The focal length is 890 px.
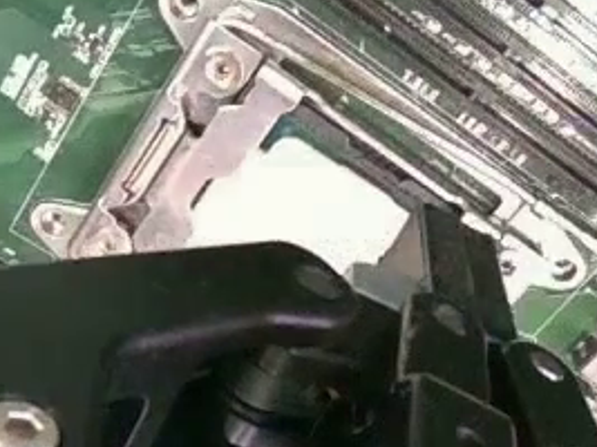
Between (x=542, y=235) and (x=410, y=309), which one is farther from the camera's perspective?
(x=542, y=235)

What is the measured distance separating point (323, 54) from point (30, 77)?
0.194ft

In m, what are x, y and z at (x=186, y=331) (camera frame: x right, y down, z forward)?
(-0.012, 0.012, 0.094)

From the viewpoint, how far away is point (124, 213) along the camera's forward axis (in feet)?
0.620

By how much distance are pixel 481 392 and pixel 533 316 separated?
9.4cm

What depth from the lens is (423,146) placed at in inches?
7.06

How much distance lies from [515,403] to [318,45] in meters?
0.088

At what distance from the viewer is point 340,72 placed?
0.175 metres

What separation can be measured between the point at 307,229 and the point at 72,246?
0.052 meters

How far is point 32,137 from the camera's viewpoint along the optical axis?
7.49 inches

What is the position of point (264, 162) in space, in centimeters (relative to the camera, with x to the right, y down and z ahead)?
(-0.6, -1.2, 17.9)

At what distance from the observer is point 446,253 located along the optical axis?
143 mm

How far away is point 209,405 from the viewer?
109mm

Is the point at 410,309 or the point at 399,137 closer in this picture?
the point at 410,309

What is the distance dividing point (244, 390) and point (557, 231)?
10.1 centimetres

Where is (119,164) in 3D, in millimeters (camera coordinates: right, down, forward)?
(-36, -12, 186)

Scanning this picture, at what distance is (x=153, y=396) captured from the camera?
0.310ft

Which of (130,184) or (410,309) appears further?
(130,184)

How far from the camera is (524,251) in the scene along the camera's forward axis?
0.186 metres

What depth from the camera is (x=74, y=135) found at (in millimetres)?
189

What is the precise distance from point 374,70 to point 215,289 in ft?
0.278
